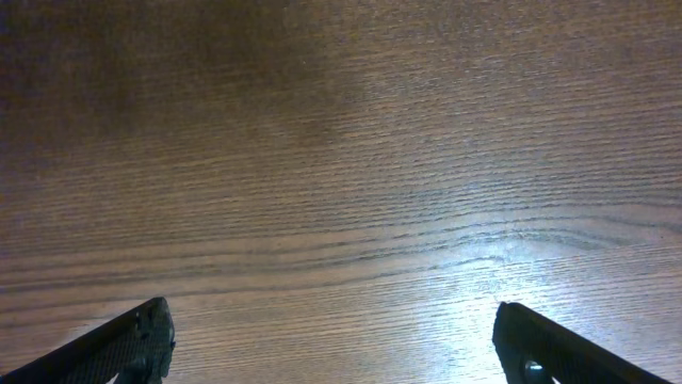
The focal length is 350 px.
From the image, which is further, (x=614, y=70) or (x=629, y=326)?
(x=629, y=326)

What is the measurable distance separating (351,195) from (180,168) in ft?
0.263

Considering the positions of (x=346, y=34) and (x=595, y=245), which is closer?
(x=346, y=34)

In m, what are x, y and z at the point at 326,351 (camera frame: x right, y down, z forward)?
(-0.006, 0.085, 0.182)

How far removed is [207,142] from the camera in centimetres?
15.7

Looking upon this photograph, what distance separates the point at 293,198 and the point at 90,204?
9.6 centimetres

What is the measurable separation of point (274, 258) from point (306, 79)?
86 mm

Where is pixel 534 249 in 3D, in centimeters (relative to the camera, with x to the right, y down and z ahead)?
(9.8, 2.9, 17.2)

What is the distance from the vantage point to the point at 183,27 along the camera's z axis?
0.147m

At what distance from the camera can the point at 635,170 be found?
165mm

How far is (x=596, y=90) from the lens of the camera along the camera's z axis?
15.6cm

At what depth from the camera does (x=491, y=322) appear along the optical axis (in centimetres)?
18.1

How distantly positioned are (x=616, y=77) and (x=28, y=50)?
0.260 meters

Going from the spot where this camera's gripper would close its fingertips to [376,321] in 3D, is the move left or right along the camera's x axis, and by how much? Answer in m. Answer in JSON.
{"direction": "right", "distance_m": 0.020}

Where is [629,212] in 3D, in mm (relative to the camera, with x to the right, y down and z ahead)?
(144, 11, 169)

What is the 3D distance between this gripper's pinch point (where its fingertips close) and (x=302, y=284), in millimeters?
81

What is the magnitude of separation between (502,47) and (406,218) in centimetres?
8.7

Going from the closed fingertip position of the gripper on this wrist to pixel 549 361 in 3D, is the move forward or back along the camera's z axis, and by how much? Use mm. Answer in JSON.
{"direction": "back", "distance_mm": 22}

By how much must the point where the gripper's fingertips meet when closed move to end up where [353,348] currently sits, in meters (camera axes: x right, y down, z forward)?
(0.008, 0.048, 0.087)

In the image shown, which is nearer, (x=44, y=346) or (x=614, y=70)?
(x=614, y=70)

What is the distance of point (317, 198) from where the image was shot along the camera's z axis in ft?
0.539

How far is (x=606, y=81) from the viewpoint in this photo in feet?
0.511

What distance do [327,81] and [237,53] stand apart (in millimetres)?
41

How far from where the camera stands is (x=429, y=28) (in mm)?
149

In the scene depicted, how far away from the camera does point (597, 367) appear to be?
0.199 feet
